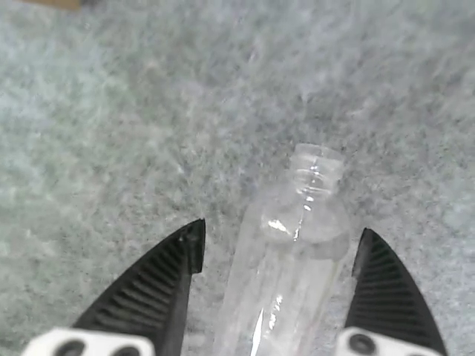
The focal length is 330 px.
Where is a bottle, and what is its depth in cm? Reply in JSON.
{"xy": [294, 233], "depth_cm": 15.8}
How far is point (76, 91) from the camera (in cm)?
13.1
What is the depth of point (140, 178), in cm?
14.5
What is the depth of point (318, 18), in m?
0.126
